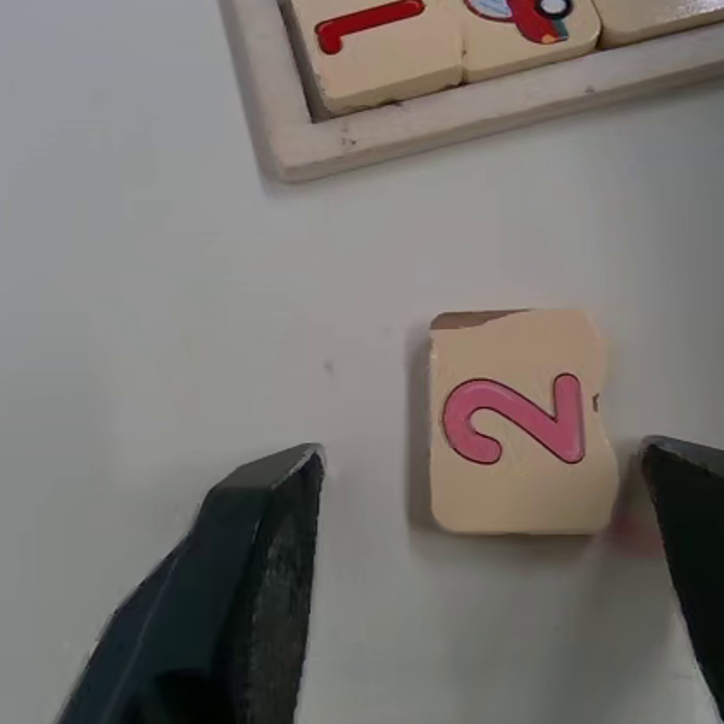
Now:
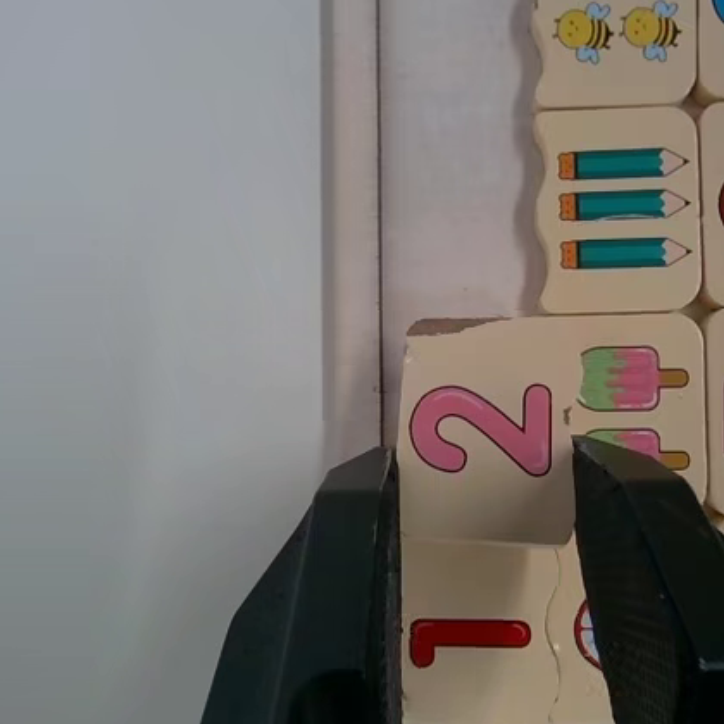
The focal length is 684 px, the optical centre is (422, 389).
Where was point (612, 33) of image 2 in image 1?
out of view
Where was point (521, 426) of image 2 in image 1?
moved
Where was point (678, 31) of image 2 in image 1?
out of view
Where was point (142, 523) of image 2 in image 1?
[32, 57]
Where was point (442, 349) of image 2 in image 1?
moved
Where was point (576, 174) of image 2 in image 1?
out of view
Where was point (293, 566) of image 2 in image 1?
on the gripper
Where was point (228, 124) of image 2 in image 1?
out of view
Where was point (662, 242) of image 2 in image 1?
out of view
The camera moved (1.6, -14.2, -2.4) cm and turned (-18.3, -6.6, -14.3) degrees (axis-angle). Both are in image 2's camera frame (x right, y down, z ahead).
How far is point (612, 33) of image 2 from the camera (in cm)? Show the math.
Same point in image 1: out of view, so can't triangulate
Depth by eye ≈ 12.0 cm
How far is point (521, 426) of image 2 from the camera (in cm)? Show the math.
Same point in image 1: it moved, so can't triangulate
Depth by eye ≈ 9.9 cm
